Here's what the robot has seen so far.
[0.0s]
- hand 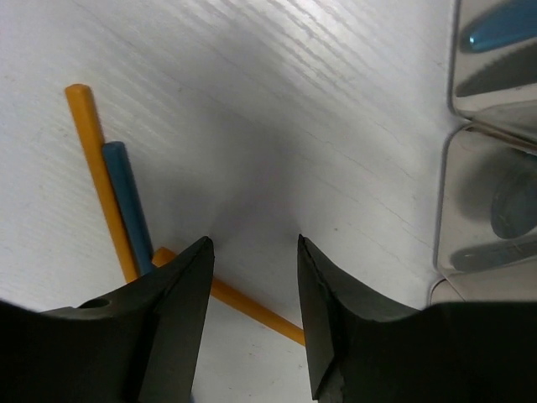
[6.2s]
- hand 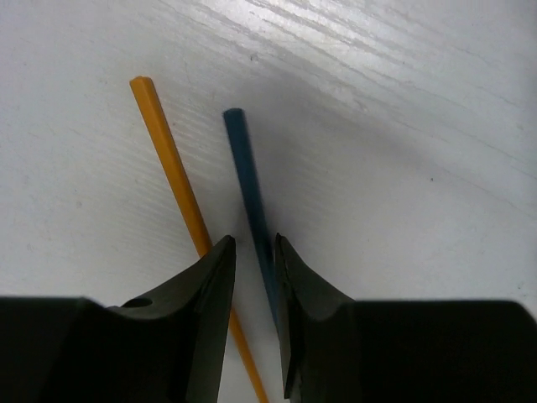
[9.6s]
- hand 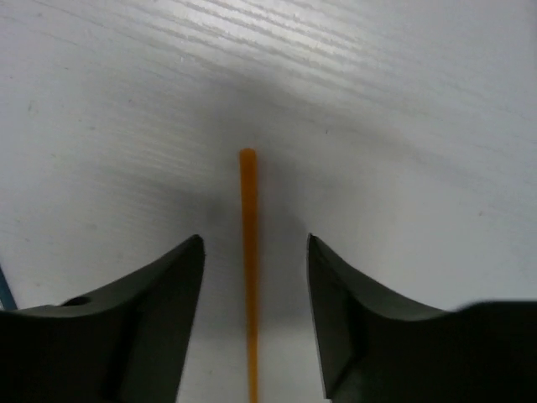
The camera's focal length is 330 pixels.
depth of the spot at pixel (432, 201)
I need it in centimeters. ~15.7cm
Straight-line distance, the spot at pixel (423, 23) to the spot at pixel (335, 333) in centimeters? ~12.1cm
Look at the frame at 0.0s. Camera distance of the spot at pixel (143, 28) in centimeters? ~11.0cm
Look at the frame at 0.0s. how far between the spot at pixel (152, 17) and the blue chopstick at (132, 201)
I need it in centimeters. ~6.9cm
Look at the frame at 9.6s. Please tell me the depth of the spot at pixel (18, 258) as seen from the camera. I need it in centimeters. ~15.4cm
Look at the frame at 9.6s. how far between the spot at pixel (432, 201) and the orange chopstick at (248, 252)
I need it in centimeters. ~9.2cm
